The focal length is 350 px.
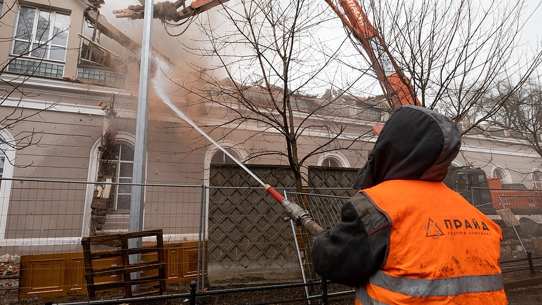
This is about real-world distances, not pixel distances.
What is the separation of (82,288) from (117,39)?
9220 millimetres

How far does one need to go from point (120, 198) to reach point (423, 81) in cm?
890

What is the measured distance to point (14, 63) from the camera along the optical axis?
35.8 ft

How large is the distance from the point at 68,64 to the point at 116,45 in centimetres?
181

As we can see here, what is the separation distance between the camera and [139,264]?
19.0ft

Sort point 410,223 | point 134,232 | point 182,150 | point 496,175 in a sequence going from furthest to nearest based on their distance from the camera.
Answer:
1. point 496,175
2. point 182,150
3. point 134,232
4. point 410,223

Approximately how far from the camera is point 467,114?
8272 millimetres

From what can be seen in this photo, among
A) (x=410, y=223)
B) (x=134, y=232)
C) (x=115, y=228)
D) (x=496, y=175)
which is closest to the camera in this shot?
(x=410, y=223)

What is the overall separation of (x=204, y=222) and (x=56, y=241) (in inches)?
114

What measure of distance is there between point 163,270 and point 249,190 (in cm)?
253

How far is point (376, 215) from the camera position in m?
1.51

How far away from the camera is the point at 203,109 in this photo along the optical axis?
500 inches

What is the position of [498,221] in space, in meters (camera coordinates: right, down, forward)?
(7.61, 2.29, 11.89)

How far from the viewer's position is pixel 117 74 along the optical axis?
1232 centimetres

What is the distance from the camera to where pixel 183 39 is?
11.8 meters

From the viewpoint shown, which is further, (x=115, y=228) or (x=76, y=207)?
(x=115, y=228)

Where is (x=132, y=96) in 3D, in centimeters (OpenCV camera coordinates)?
(-482, -195, 1197)

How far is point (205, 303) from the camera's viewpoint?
5926mm

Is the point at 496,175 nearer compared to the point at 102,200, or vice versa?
the point at 102,200

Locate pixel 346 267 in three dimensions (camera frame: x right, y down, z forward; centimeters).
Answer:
(33, 51, 157)

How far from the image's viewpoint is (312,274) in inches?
266

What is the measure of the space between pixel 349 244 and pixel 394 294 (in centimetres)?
26

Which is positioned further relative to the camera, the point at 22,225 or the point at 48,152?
the point at 48,152
